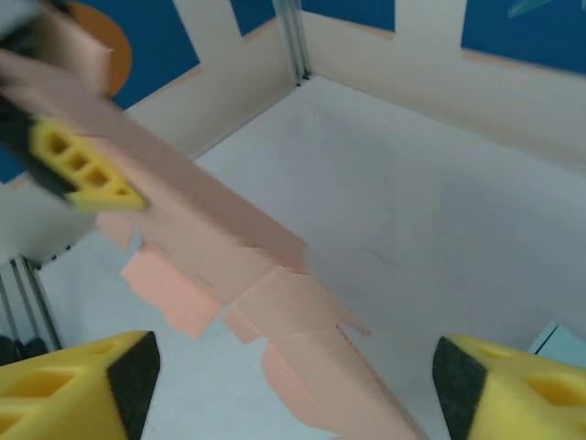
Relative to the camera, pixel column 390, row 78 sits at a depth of 70.5 centimetres.
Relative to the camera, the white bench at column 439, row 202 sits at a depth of 54.2 centimetres.
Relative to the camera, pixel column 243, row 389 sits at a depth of 43.5 centimetres.
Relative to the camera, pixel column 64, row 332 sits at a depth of 54.5 centimetres.
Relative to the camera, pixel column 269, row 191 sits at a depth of 63.7 centimetres.
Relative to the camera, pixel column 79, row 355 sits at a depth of 7.5 centimetres.
